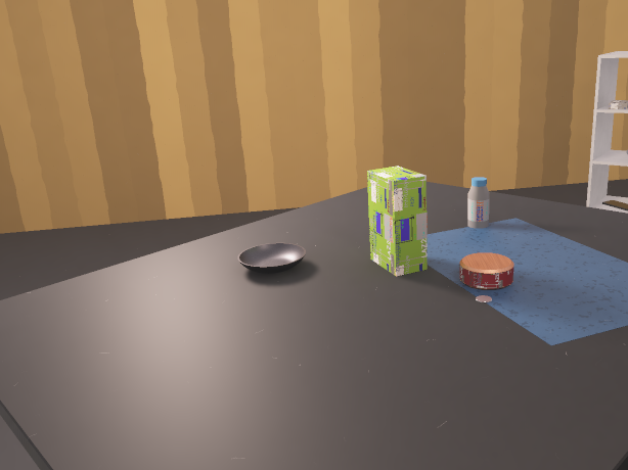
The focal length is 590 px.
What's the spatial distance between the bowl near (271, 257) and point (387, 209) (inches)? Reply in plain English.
That's roughly 10.1 in.
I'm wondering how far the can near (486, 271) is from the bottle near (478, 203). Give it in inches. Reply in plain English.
Approximately 12.4 in.
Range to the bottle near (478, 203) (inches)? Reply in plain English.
About 47.6 in from the camera.
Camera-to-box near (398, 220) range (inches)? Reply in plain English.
Roughly 38.8 in.
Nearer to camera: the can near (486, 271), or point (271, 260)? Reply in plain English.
The nearer one is the can near (486, 271).
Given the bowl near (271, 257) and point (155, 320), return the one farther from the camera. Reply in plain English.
The bowl near (271, 257), I'd say.
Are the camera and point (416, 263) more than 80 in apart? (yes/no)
No.
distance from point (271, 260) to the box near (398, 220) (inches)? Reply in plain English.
Looks like 10.6 in.
